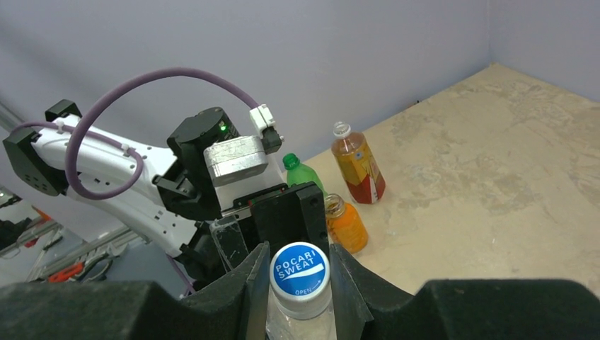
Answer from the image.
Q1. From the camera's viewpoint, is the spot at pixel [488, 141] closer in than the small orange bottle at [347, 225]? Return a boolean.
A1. False

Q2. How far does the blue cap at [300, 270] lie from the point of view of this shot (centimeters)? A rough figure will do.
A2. Roughly 13cm.

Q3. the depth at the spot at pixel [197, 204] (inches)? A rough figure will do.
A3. About 14in from the camera.

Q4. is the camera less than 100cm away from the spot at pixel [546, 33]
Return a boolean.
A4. True

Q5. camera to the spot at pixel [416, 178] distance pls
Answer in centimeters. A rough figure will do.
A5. It's roughly 62cm from the lens.

